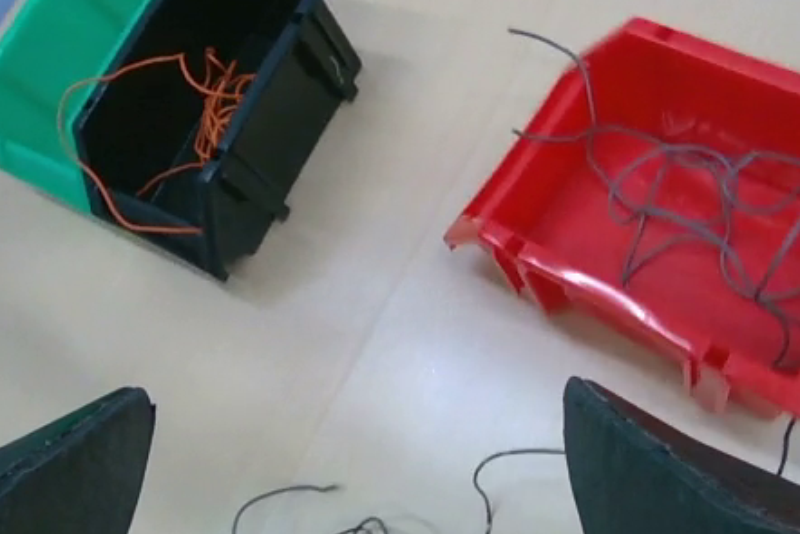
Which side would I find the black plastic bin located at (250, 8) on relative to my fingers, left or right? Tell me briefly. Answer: The answer is left.
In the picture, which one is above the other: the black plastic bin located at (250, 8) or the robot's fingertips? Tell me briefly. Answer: The black plastic bin located at (250, 8) appears above the robot's fingertips in the picture.
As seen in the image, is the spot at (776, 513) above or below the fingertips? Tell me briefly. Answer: The spot at (776, 513) appears below the fingertips in the image.
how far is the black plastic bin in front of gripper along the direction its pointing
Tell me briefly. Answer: 37.8 cm from the fingertips.
